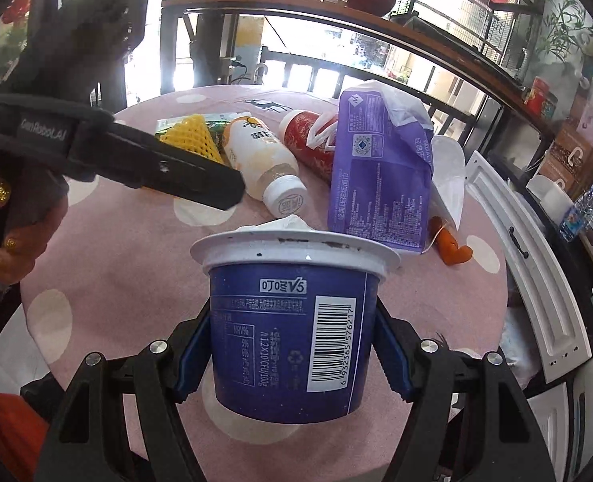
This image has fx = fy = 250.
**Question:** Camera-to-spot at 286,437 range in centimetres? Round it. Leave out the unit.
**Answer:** 12

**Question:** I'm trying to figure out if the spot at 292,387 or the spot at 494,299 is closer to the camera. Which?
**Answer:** spot at 292,387

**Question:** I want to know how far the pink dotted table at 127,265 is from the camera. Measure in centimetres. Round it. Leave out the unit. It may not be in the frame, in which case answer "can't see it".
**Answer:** 17

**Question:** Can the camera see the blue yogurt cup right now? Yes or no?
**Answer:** yes

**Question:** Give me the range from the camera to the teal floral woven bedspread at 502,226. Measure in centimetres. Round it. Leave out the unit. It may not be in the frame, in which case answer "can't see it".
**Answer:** can't see it

